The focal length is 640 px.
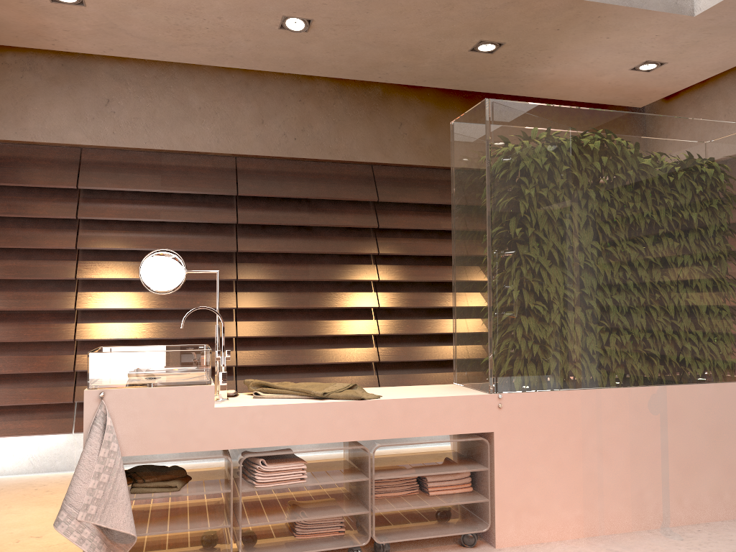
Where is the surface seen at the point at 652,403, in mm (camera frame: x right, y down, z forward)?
(1236, 553, 2764)

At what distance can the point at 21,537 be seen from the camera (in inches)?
105

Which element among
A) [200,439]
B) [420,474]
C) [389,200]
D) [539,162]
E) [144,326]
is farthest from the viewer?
[389,200]

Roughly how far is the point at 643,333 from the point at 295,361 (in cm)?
231

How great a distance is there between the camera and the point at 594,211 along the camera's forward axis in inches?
107

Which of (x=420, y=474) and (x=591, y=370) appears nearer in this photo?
(x=420, y=474)

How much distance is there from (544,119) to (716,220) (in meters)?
0.96

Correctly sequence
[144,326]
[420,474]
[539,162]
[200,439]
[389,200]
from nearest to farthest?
1. [200,439]
2. [420,474]
3. [539,162]
4. [144,326]
5. [389,200]

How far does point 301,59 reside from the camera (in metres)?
3.97

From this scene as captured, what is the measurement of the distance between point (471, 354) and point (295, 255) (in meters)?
2.02

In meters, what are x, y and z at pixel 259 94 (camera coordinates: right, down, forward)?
(-0.75, -1.25, 4.39)

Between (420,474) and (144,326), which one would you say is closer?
(420,474)

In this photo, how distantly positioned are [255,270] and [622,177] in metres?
2.43

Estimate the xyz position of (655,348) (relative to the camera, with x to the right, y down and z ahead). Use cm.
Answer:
(126, 31, 278)

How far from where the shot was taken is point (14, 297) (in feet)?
12.7

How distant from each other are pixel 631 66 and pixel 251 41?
2416 mm

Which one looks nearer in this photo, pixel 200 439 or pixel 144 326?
pixel 200 439

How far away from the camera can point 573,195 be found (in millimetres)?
2698

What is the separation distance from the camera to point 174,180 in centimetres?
417

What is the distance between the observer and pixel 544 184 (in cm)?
266

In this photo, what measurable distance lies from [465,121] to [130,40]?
2118 mm

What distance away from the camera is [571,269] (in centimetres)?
268

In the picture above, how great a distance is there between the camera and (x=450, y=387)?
276 cm
